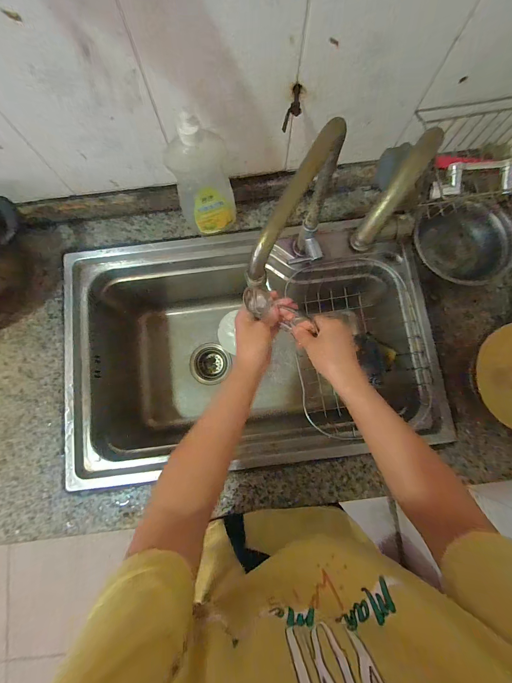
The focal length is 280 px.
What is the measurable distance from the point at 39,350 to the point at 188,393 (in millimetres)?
336

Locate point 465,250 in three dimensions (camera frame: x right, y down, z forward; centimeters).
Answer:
(41.8, -18.2, 56.8)

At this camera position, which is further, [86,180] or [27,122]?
[86,180]

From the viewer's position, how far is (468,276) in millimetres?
571

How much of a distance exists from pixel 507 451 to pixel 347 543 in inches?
15.61

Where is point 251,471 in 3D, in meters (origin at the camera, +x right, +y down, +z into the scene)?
(-0.008, 0.230, 0.502)

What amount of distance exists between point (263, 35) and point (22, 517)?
809mm

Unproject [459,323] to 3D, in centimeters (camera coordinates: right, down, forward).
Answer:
(39.1, -3.4, 54.8)

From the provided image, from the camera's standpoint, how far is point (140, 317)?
0.747 metres

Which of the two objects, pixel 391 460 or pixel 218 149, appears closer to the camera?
pixel 391 460

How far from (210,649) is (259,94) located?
2.002 ft

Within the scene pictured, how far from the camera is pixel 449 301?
0.559 m

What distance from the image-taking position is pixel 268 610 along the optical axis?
9.87 inches

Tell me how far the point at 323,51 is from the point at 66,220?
52.6 cm

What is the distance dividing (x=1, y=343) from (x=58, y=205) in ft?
0.944

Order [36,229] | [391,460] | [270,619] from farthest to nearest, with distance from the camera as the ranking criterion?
[36,229] → [391,460] → [270,619]

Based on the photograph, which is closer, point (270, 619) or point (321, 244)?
point (270, 619)

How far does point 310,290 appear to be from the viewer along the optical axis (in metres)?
0.657

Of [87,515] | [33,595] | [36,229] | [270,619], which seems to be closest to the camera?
[270,619]

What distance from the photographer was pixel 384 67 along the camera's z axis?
1.304ft

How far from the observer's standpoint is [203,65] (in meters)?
0.361

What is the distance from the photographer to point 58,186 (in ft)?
1.732

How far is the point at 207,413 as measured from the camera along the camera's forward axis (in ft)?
1.186
